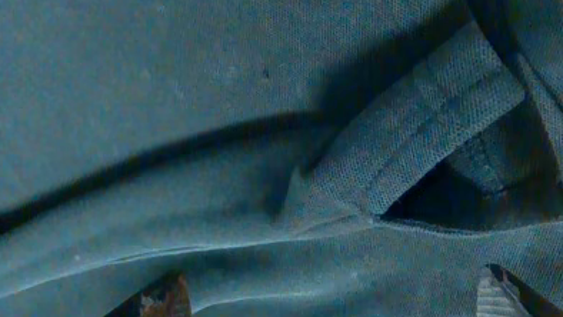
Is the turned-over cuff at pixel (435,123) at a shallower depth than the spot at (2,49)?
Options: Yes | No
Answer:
Yes
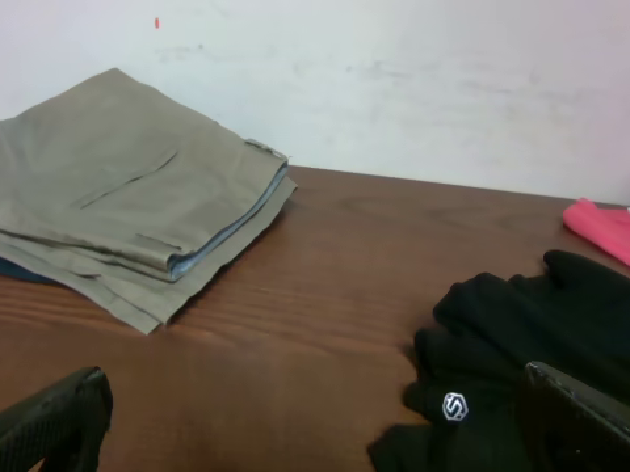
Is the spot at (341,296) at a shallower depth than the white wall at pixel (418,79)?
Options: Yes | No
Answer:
Yes
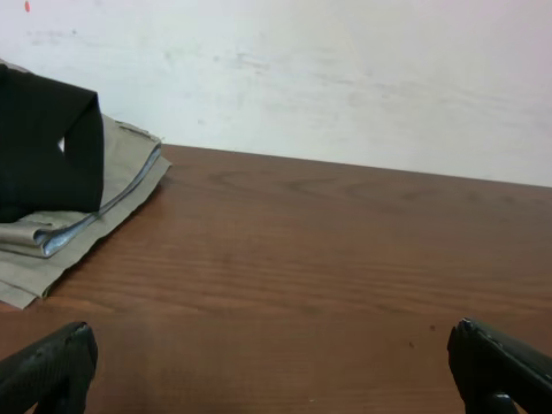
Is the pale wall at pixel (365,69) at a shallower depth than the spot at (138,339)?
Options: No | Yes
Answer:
No
